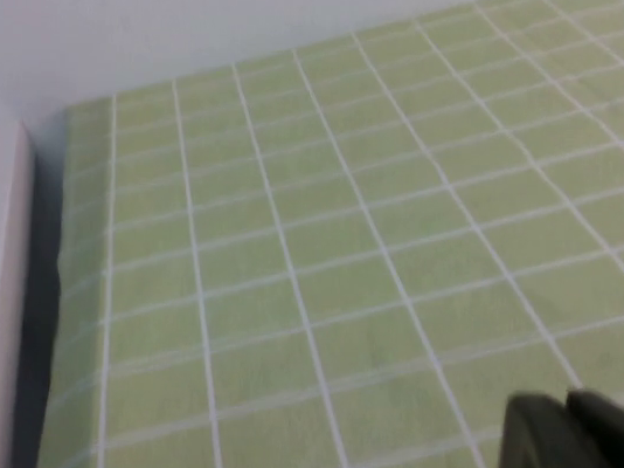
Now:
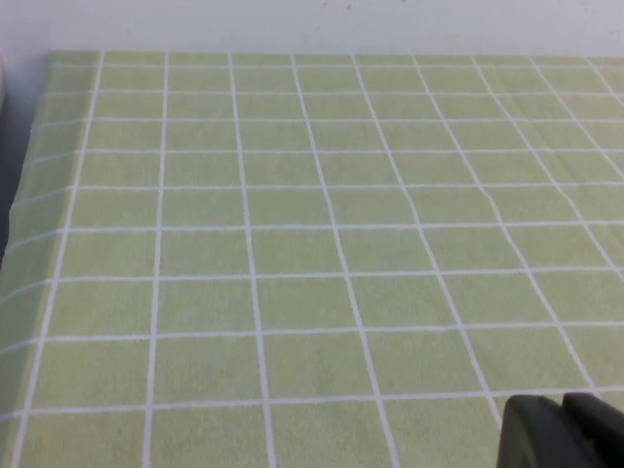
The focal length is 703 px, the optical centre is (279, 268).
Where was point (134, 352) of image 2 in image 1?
[191, 370]
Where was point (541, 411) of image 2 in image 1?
on the gripper
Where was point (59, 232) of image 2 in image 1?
[103, 274]
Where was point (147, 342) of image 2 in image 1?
[202, 357]
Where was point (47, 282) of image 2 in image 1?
[100, 323]
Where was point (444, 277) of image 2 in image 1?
[483, 231]
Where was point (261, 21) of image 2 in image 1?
[256, 25]
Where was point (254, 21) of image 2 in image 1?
[249, 27]
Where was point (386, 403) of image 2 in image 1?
[444, 367]
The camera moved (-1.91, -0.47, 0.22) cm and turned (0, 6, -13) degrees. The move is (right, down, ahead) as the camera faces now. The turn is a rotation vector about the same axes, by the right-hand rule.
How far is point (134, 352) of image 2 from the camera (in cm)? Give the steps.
In image 1: (191, 370)
Lens distortion: small
With the camera's turn undone = (191, 370) rotated by (0, -6, 13) degrees = (94, 341)
Disparity in x = 94 - 134 = -40 px
Pixels from centre = 94 - 279 = -185 px
Depth = (focal length * move right - pixels from centre * move ahead) / disparity = (703 * (-1.91) - (-185) * 0.22) / (-40) = (-1342.73 - (-40.7)) / (-40) = -1302.03 / (-40) = 32.6 cm
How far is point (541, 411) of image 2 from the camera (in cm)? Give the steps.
In image 1: it moves with the camera, so can't triangulate
Depth by eye ≈ 10.2 cm
